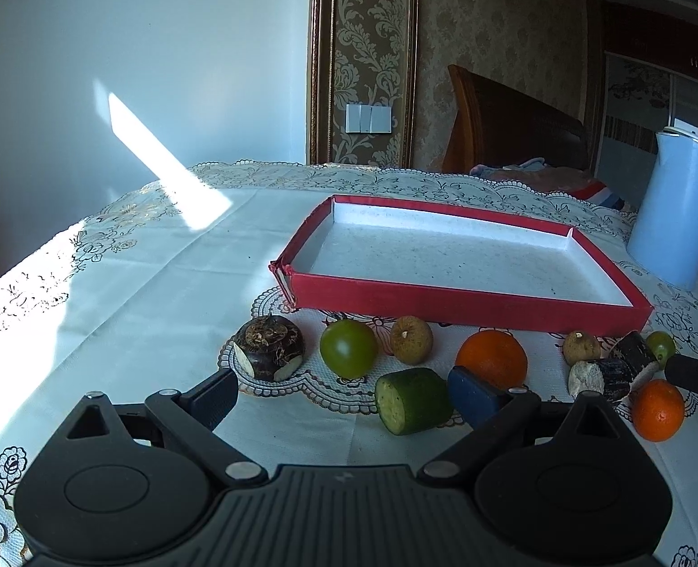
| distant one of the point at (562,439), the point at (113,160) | the point at (113,160) |
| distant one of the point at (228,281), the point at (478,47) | the point at (478,47) |
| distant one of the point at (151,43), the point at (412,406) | the point at (151,43) |
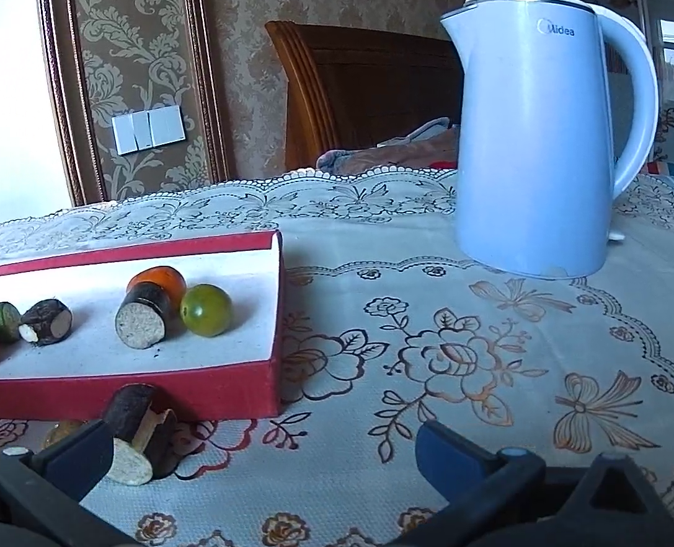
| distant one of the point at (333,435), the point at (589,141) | the point at (589,141) |
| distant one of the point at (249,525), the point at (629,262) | the point at (629,262) |
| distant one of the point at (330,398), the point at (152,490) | the point at (330,398) |
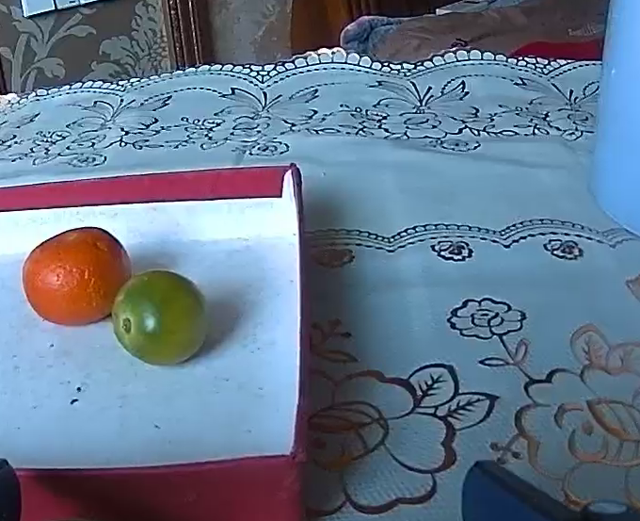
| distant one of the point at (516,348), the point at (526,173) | the point at (526,173) |
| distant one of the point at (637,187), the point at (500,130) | the point at (500,130) |
